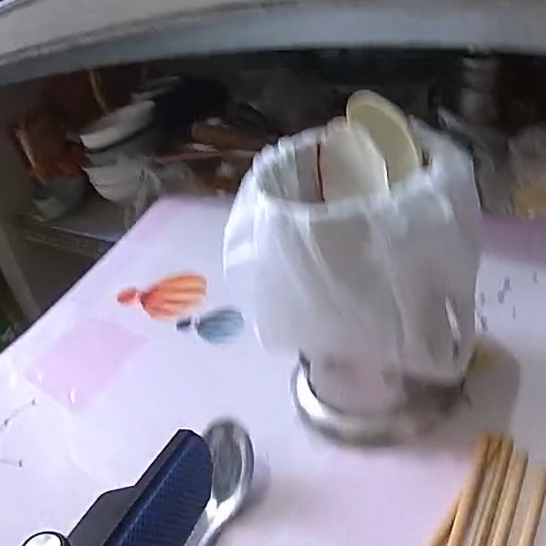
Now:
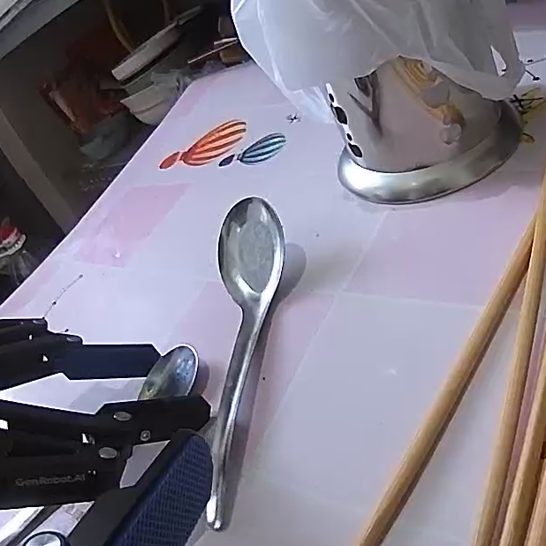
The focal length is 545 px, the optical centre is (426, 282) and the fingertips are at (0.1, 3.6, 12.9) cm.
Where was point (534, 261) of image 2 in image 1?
[452, 537]
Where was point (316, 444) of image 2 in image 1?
out of view
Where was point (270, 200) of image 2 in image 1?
[245, 424]
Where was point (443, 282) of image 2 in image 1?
[374, 542]
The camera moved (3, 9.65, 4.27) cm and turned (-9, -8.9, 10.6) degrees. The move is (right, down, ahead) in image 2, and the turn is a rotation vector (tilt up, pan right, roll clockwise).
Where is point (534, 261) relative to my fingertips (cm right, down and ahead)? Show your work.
Match in image 1: (452, 537)
Lens distortion: too large to triangulate
Estimated depth ≈ 23.1 cm
Right of the camera = (x − centre x) × depth / focal length = (534 − 426) × 23.1 / 545 = 4.6 cm
Down from the camera = (y − centre y) × depth / focal length = (261 − 282) × 23.1 / 545 = -0.9 cm
From the fingertips = (right, down, depth) − fingertips = (4.6, -0.9, 23.1) − (0.1, 3.6, 12.9) = (4.5, -4.5, 10.2) cm
Between the fingers? no
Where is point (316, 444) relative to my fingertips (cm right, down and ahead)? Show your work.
Match in image 1: out of view, so can't triangulate
Estimated depth ≈ 20.7 cm
Right of the camera ≈ -4.4 cm
Down from the camera ≈ 6.5 cm
From the fingertips = (right, down, depth) − fingertips = (-4.4, 6.5, 20.7) − (0.1, 3.6, 12.9) = (-4.5, 2.9, 7.8) cm
Between the fingers? no
